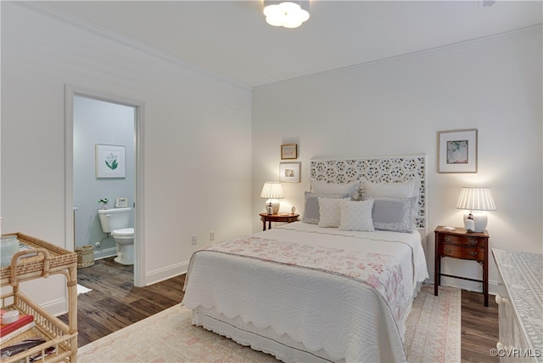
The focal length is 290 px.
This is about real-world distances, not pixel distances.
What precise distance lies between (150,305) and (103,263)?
1830 mm

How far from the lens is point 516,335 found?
3.24 feet

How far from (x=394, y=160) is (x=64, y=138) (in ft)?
11.7

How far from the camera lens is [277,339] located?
2.00m

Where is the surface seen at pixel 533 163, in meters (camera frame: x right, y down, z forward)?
(2.61, -0.18, 2.89)

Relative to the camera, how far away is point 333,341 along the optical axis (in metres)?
1.71

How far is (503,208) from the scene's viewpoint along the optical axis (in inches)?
119

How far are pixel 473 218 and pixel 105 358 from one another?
11.4 feet

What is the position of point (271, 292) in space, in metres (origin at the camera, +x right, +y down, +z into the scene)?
(0.00, 0.75, 1.97)

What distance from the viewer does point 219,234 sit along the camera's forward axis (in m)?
4.35

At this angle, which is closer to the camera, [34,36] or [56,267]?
[56,267]

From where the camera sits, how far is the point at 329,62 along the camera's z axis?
3.76m

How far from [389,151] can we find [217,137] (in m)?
2.39

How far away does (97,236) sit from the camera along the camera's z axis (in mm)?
4492

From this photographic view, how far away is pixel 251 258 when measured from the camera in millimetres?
2178

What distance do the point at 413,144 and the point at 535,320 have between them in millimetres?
2937

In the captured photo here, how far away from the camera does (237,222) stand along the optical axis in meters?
4.68

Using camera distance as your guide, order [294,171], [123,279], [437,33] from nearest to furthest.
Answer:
1. [437,33]
2. [123,279]
3. [294,171]

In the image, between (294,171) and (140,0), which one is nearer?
(140,0)

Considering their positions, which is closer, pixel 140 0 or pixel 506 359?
pixel 506 359

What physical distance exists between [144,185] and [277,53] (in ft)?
7.24

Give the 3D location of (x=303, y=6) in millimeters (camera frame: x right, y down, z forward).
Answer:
(259, -1423, 2361)

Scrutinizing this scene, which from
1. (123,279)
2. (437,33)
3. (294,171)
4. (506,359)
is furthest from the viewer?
(294,171)
